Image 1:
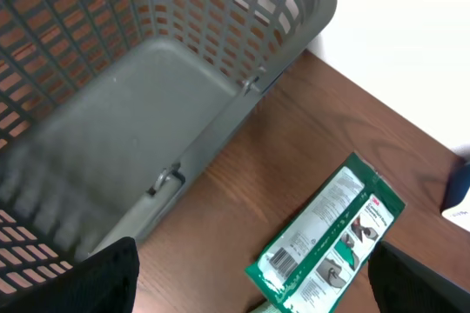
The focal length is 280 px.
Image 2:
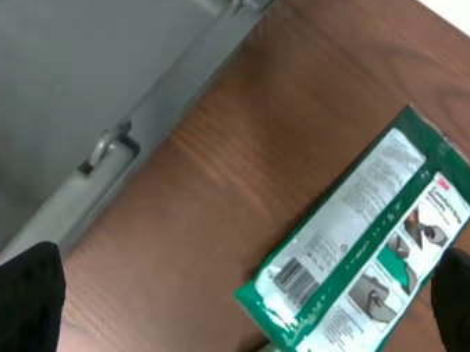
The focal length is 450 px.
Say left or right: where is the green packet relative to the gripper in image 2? right
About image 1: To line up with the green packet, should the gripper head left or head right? right
